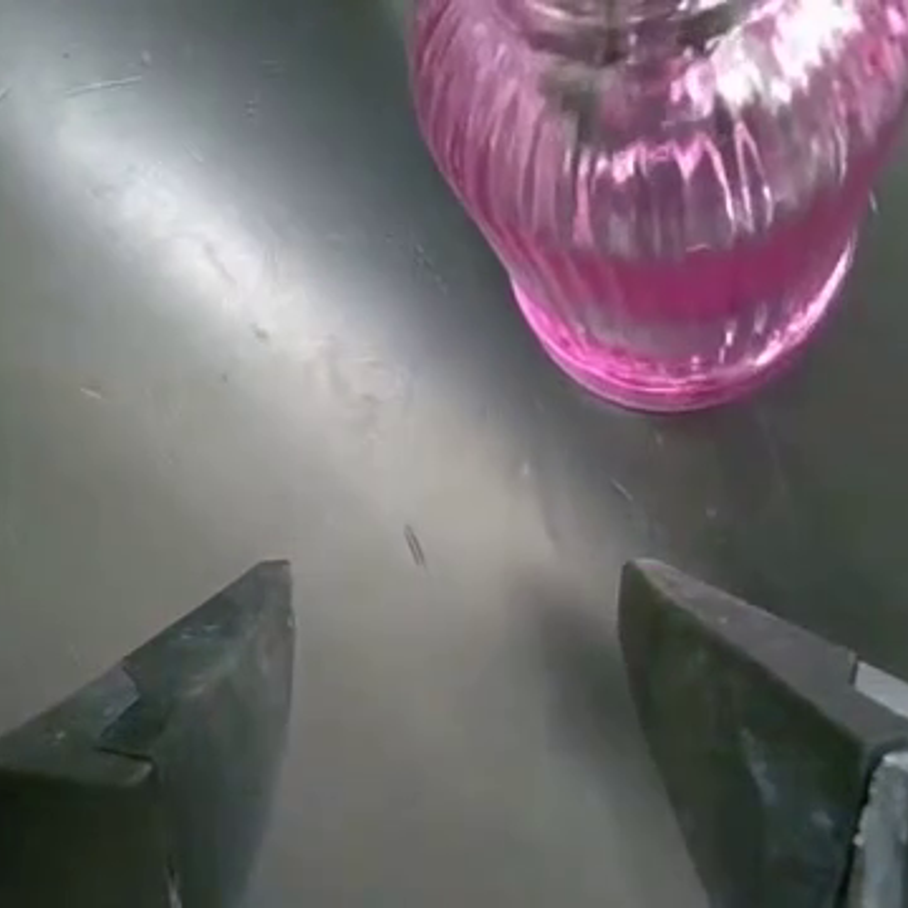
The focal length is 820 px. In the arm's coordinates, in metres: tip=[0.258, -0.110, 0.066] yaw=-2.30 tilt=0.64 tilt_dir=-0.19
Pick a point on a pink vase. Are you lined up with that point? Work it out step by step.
Pink vase: at (672, 177)
Where the gripper would land if lowered vertically: (571, 599)
Error right in the picture ≈ 0.028 m
Error up in the picture ≈ 0.044 m
Picture right, in the arm's axes = (cos(yaw), sin(yaw)) = (cos(-2.30), sin(-2.30)) = (-0.666, -0.746)
Picture up, in the arm's axes = (-sin(yaw), cos(yaw)) = (0.746, -0.666)
Move = error right × picture right + error up × picture up = 0.028 × (-0.666, -0.746) + 0.044 × (0.746, -0.666) = (0.014, -0.050) m
Goal = tip + move = (0.258, -0.110) + (0.014, -0.050) = (0.272, -0.160) m
Distance to move = √(0.014² + (-0.050)²) = 0.052 m
Lined up (within 0.02 m)? 0.052 ≥ 0.02, so no
